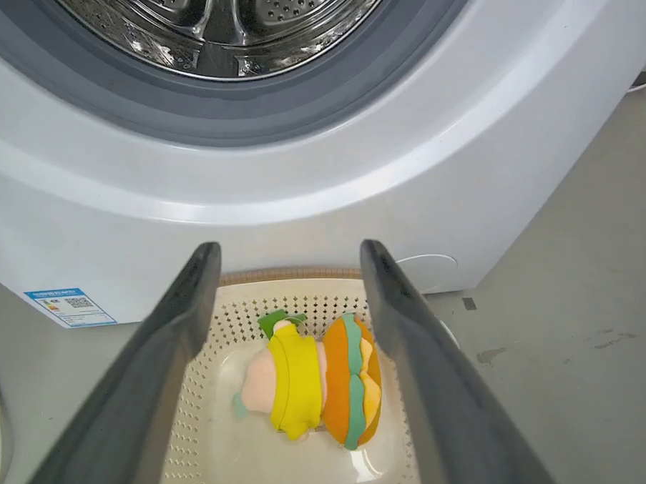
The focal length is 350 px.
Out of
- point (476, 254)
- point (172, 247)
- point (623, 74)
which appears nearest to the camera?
point (623, 74)

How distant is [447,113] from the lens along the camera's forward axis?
1.015ft

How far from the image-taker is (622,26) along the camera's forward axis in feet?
0.829

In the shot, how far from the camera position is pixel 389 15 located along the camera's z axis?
27.1 centimetres

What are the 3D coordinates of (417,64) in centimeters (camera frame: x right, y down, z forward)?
(7.2, -13.7, 27.8)

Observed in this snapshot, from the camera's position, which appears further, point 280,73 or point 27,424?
point 27,424

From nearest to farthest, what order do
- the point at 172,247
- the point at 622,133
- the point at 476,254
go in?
1. the point at 172,247
2. the point at 476,254
3. the point at 622,133

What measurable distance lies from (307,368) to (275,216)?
185mm

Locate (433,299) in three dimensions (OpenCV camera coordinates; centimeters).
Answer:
(16.7, 8.7, 54.5)

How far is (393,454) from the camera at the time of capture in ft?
1.361

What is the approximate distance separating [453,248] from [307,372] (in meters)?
0.232

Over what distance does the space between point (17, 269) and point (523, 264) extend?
731 mm

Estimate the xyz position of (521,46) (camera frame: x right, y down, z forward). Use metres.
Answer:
(0.149, -0.146, 0.272)

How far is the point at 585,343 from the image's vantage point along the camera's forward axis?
1.768ft

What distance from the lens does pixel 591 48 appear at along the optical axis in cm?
26.3

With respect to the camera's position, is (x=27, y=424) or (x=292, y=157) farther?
(x=27, y=424)

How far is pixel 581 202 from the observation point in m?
0.701

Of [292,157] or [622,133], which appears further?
[622,133]

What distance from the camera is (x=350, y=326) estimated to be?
0.441m

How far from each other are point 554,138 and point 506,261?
33.7 cm

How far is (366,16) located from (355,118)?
3.19 inches

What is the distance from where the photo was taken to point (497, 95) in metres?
0.294

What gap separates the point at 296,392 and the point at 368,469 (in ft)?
0.423
